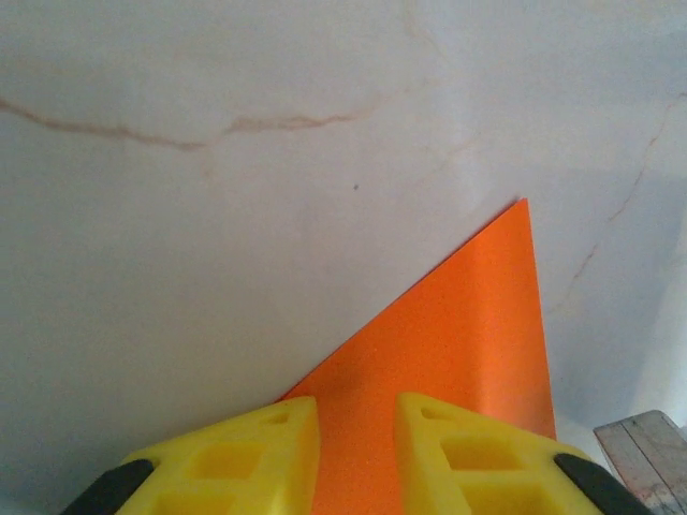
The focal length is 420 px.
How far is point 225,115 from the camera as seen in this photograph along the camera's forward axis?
68mm

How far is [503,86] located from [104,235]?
9.7 centimetres

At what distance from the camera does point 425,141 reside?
9.5cm

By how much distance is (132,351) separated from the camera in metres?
0.068

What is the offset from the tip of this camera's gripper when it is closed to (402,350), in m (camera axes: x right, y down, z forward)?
(0.013, -0.011, 0.012)

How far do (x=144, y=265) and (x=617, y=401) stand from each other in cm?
24.3

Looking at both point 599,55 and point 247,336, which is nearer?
point 247,336

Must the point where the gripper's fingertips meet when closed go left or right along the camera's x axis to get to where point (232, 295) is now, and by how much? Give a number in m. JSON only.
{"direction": "left", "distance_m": 0.022}

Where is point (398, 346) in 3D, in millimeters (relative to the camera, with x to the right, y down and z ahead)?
(14, 22, 105)

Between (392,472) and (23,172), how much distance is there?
107mm

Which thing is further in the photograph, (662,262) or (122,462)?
(662,262)

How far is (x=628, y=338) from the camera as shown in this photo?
0.204m

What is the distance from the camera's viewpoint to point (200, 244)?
70 mm

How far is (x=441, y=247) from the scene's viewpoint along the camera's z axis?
106mm

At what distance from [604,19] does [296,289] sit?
0.127 metres

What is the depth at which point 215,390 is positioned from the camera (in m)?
0.078

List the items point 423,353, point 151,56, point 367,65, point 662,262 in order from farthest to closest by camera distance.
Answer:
point 662,262 → point 423,353 → point 367,65 → point 151,56

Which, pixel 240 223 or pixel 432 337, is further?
pixel 432 337

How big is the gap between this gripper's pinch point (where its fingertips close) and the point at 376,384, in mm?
12

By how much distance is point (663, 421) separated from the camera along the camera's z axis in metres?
0.142

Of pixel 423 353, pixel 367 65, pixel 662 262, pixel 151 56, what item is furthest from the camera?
pixel 662 262

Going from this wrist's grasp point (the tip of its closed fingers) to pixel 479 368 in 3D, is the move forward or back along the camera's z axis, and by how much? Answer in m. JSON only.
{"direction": "forward", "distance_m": 0.036}

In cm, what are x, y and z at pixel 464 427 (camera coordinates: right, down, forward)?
(2.1, 2.9, 7.2)

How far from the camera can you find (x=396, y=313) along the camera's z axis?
0.334 ft

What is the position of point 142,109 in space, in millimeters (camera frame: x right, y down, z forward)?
(-29, -21, 61)

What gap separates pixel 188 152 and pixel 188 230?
12 mm
